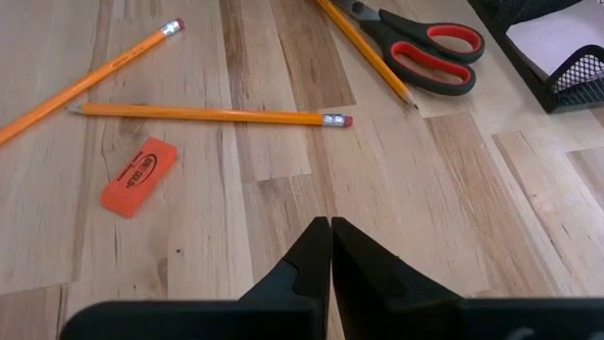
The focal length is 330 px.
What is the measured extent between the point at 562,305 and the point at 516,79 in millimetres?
278

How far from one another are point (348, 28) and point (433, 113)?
0.322 ft

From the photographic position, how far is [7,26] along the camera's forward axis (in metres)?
0.252

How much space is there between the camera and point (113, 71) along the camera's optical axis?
23.5 centimetres

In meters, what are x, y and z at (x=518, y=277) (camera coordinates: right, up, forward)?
(0.121, -0.060, 0.183)

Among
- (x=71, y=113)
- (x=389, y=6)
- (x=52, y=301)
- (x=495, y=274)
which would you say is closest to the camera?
(x=52, y=301)

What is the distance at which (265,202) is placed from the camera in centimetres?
19.4

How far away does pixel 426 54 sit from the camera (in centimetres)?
25.3

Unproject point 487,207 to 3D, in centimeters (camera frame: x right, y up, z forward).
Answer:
(11.4, -2.3, 20.2)

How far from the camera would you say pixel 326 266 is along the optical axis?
0.071m

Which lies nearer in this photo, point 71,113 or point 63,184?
point 63,184

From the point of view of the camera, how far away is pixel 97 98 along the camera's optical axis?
22.4 cm

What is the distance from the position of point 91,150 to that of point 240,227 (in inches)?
4.20

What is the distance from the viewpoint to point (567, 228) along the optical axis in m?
0.199

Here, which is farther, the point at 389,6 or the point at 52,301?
the point at 389,6

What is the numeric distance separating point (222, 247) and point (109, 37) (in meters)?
0.193

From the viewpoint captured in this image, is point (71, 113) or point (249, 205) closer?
point (249, 205)

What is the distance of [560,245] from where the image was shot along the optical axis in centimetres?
19.4

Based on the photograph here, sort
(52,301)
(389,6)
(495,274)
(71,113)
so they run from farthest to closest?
(389,6) > (71,113) > (495,274) > (52,301)

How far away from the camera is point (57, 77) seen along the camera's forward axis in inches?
9.06

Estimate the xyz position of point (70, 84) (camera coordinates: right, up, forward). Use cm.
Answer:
(-16.1, 5.9, 22.8)

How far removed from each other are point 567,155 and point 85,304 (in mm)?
307

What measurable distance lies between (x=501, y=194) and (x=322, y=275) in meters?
0.186
